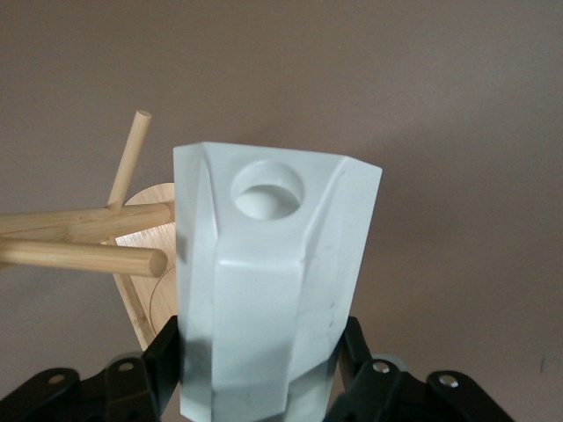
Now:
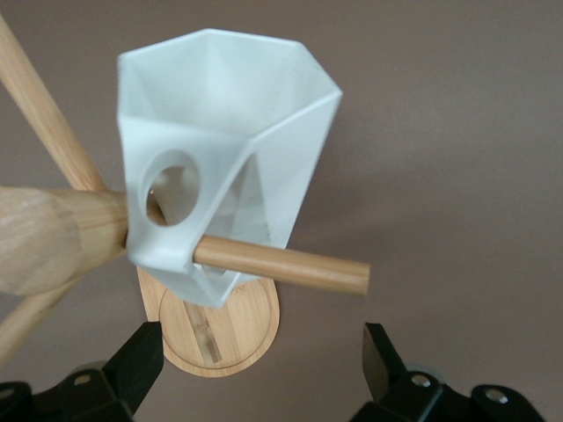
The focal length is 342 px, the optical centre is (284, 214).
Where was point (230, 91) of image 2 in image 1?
moved
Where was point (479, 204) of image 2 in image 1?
[451, 165]
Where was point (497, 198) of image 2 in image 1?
[470, 155]
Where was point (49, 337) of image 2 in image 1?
[59, 348]
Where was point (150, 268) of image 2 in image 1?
moved
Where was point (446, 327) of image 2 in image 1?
[436, 294]
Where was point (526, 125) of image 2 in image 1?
[489, 75]
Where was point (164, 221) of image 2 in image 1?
moved
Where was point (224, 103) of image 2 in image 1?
moved
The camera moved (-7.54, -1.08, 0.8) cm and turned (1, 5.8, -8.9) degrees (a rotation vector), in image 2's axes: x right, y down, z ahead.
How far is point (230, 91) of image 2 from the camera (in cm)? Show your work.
In image 1: it moved, so can't triangulate
Estimated depth ≈ 17.4 cm
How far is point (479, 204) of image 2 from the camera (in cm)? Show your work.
In image 1: (451, 165)
Lens distortion: small
Without the rotation = (451, 165) rotated by (-1, -5.8, 8.9) degrees = (415, 196)
Disparity in x = 415 − 479 = -64 px
Pixels from centre = 415 − 284 = 131 px
Depth = (focal length × move right − pixels from centre × move ahead) / disparity = (342 × (-7.54) − 131 × 0.8) / (-64) = (-2578.68 − 104.8) / (-64) = -2683.48 / (-64) = 41.9 cm
